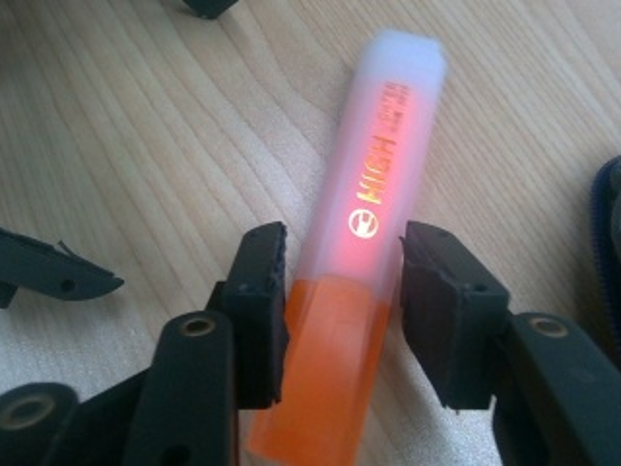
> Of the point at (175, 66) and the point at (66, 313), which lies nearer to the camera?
point at (66, 313)
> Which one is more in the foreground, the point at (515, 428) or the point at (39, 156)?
point at (515, 428)
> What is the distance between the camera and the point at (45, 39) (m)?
0.136
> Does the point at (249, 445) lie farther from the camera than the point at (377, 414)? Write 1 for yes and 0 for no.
0
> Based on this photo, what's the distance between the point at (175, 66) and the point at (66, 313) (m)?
0.081
